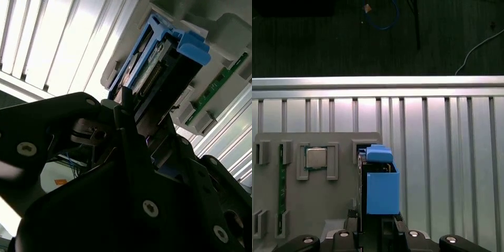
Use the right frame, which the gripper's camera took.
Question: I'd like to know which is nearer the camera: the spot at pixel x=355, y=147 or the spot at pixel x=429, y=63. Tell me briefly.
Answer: Pretty sure it's the spot at pixel x=355, y=147.

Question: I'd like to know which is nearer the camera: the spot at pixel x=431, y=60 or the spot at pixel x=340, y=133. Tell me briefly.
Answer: Pretty sure it's the spot at pixel x=340, y=133.

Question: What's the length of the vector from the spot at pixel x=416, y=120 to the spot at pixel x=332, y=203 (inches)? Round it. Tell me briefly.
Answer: Looks like 8 inches.

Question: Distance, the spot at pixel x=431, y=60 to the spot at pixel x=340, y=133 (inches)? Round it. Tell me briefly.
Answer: It comes to 41 inches.

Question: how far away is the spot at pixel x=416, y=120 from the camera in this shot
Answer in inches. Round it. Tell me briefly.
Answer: It's about 14 inches away.

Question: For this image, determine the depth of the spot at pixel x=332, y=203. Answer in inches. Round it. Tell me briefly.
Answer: It's roughly 13 inches from the lens.

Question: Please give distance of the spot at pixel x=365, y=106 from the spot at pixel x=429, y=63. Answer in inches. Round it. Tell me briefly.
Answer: About 39 inches apart.

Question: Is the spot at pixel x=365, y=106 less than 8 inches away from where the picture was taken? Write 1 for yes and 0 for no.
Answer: 0

